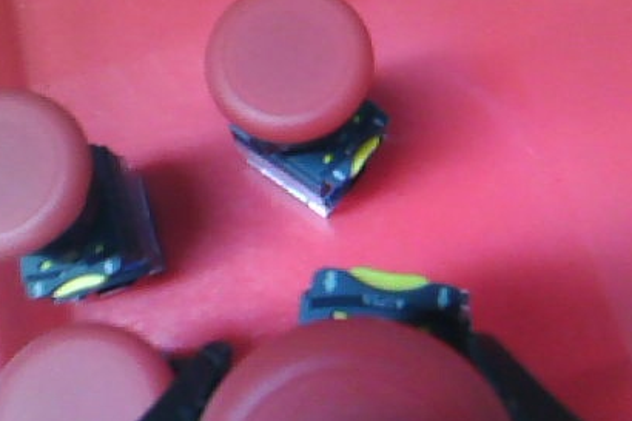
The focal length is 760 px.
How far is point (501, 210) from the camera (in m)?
0.24
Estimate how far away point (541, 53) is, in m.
0.25
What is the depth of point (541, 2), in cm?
25.6
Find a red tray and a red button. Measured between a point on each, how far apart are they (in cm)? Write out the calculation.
Red tray: at (601, 16), depth ≈ 25.4 cm
Red button: at (290, 57), depth ≈ 17.1 cm
Gap in the image plane ≈ 10.2 cm
Depth gap = 25.4 − 17.1 = 8.3 cm
Distance = √(gap in the image plane² + depth gap²) = √(10.2² + 8.3²) = 13.2 cm
